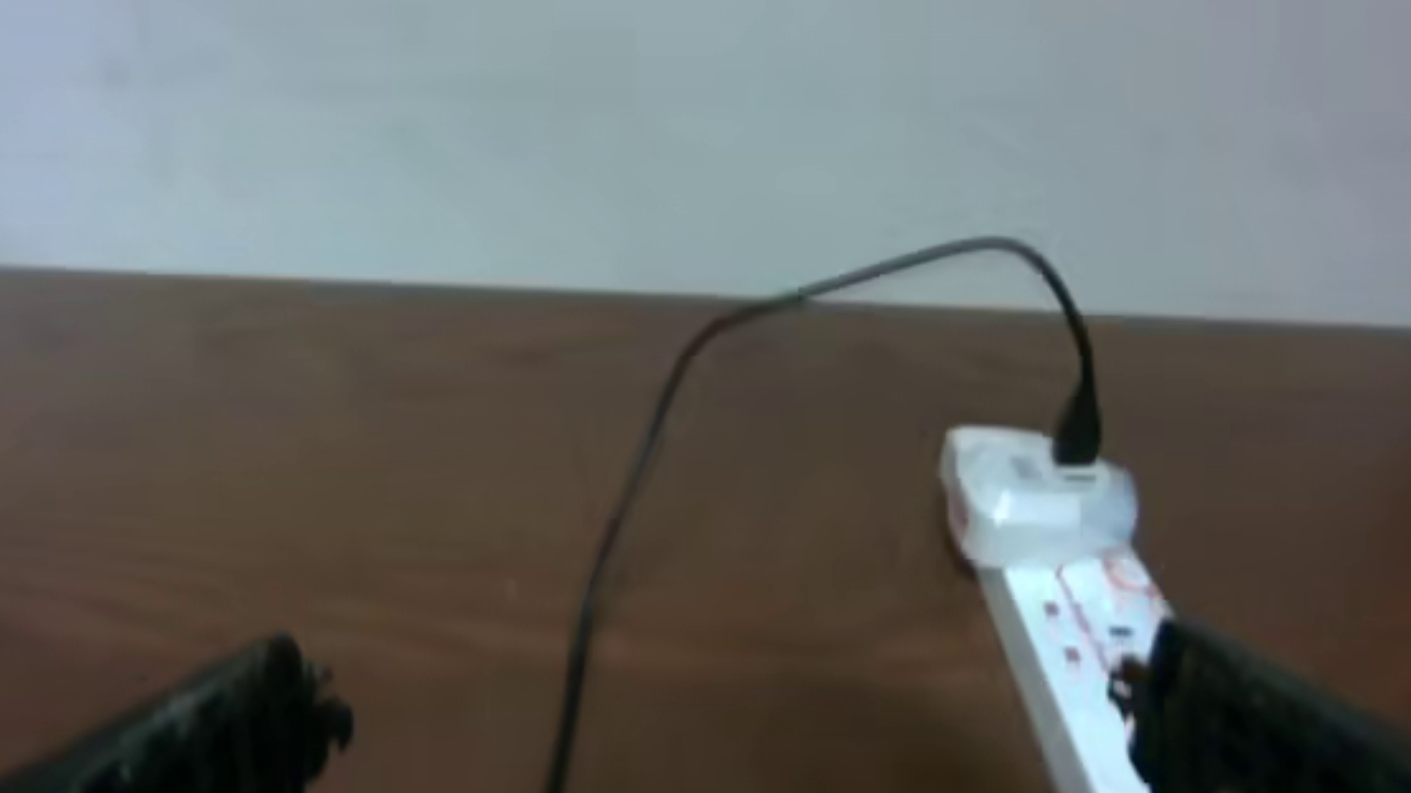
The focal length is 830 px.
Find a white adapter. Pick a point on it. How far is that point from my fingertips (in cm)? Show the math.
Where the fingertips would meet: pixel (707, 705), depth ~ 9.5 cm
White adapter: pixel (1041, 517), depth ~ 31.8 cm
Forward = object depth - fingertip depth = 31.8 - 9.5 = 22.3 cm
Right of the fingertips ~ 12.8 cm
Down from the fingertips ~ 0.9 cm
Total distance = sqrt(forward**2 + right**2 + down**2) = sqrt(22.3**2 + 12.8**2 + 0.9**2) = 25.7 cm
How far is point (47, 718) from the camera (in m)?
0.286
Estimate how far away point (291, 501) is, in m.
0.391
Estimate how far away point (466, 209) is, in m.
0.579
